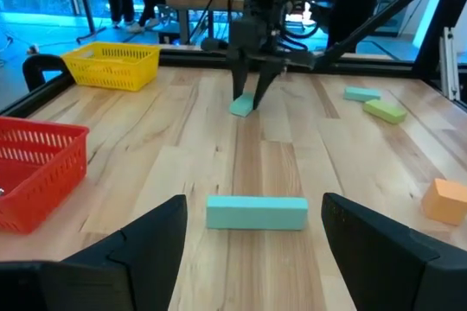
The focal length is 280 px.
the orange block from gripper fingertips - 254mm
